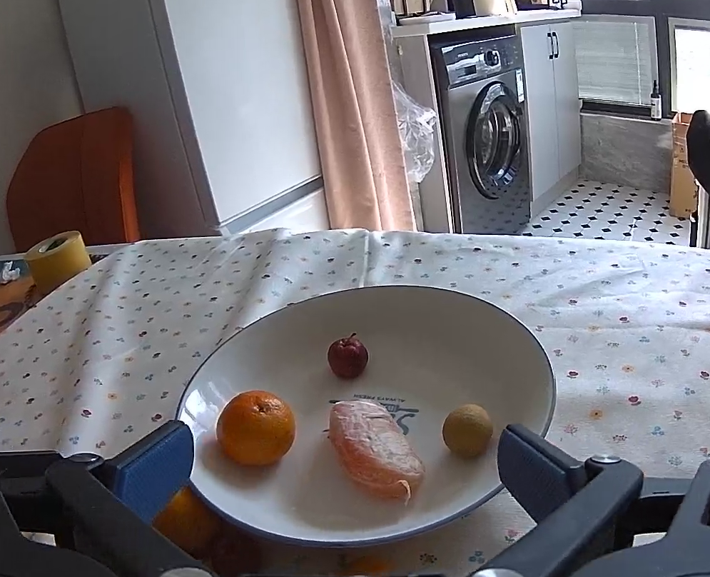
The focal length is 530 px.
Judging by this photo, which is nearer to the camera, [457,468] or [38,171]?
[457,468]

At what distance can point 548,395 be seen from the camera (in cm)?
25.2

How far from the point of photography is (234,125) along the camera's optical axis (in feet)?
3.635

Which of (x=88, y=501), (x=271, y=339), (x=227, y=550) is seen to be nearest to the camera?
(x=88, y=501)

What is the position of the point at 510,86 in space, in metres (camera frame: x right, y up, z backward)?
(0.611, 0.790, -1.922)

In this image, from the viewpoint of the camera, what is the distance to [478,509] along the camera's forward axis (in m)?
0.245

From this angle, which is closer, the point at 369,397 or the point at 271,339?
the point at 369,397

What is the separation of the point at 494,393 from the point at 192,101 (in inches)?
37.10

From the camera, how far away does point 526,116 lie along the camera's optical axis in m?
2.058

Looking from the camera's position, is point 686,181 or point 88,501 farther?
point 686,181

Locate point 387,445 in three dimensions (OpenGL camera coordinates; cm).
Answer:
(1.7, -8.1, -26.8)

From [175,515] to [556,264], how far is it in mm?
367

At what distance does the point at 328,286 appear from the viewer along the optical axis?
480mm

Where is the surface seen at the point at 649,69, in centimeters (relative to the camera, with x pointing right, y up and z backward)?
(152.3, 113.3, -227.7)

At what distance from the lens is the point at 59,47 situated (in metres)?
1.219

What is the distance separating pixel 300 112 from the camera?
124.2 cm

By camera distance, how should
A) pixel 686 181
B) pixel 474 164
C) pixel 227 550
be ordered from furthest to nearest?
pixel 686 181
pixel 474 164
pixel 227 550

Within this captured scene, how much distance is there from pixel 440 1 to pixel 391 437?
2.092m

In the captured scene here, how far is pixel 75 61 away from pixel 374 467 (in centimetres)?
144.0

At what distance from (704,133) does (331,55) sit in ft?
2.903

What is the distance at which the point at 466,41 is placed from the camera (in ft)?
5.455

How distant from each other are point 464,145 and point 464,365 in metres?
1.563

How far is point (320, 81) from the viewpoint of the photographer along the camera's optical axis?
1229mm
